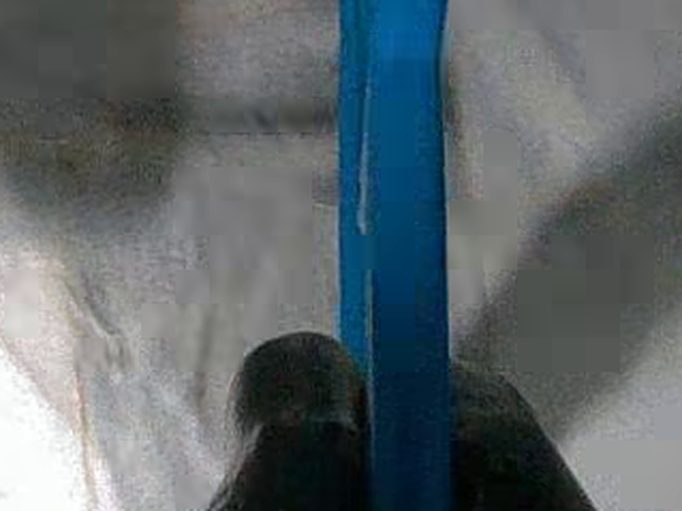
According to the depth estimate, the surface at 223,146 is 25.8 inches from the camera.
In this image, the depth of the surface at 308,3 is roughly 26.2 inches.
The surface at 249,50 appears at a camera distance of 26.1 inches.
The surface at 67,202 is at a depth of 25.7 inches.
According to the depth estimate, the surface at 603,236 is 25.4 inches from the camera.
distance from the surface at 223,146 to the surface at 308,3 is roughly 4.9 inches
